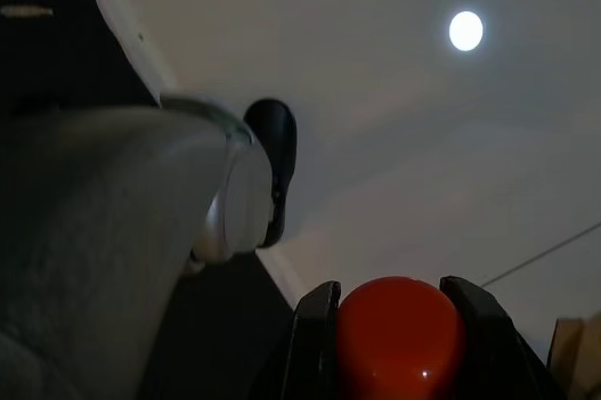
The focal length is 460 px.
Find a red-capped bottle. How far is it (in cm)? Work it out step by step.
Location: (396, 361)
Opposite edges: (340, 383), (453, 386)
Span in pixels = sqrt((453 - 340)**2 + (386 - 383)**2) = 113 px
Physical span ~ 2.0 cm
Depth = focal length * physical span / span in pixels = 460 * 2.0 / 113 = 8.1 cm
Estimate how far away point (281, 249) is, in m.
0.642
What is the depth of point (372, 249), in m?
0.656
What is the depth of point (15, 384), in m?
0.087
